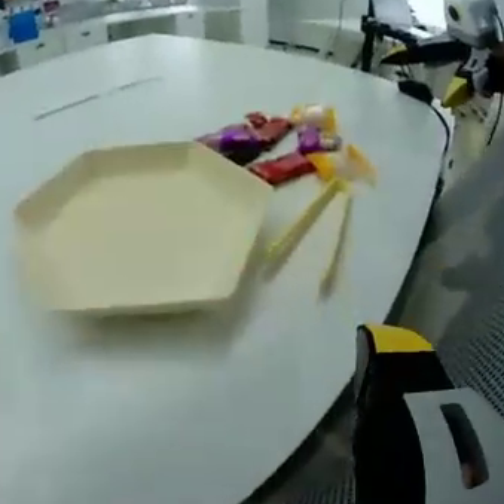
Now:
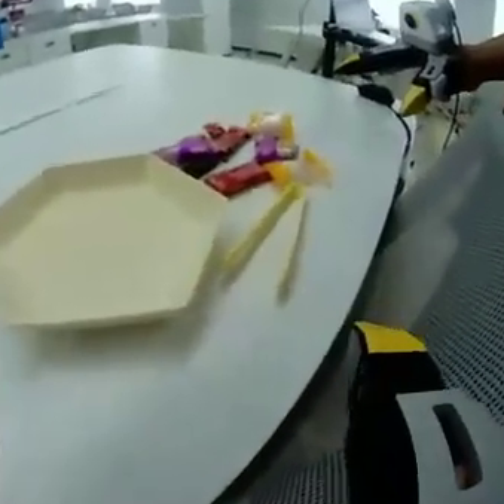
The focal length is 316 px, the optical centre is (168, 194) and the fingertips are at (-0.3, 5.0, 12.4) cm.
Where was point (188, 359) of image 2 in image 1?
[226, 352]
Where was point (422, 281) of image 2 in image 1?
[457, 286]
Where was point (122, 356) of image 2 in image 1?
[159, 346]
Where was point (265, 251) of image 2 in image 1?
[307, 245]
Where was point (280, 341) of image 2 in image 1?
[320, 338]
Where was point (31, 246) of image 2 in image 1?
[70, 230]
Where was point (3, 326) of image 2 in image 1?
[38, 312]
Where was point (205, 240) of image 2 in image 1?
[250, 229]
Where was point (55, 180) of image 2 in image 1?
[95, 163]
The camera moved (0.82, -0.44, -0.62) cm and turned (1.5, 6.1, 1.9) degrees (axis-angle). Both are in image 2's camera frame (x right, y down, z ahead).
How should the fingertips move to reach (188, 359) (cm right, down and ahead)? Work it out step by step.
Match in image 1: (226, 352)
Lens distortion: too large to triangulate
Estimated depth ≈ 18.4 cm
Right of the camera ≈ 1.3 cm
Down from the camera ≈ 10.6 cm
From the fingertips = (right, down, depth) - fingertips = (1.3, 10.6, 18.4) - (-0.3, 5.0, 12.4) = (1.6, 5.6, 6.0) cm
Would the fingertips close on that exact spot? no
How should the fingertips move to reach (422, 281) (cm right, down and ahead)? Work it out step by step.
Match in image 1: (457, 286)
Lens distortion: too large to triangulate
Estimated depth ≈ 20.0 cm
Right of the camera ≈ 22.2 cm
Down from the camera ≈ 7.6 cm
From the fingertips = (right, down, depth) - fingertips = (22.2, 7.6, 20.0) - (-0.3, 5.0, 12.4) = (22.5, 2.6, 7.6) cm
Would the fingertips close on that exact spot? no
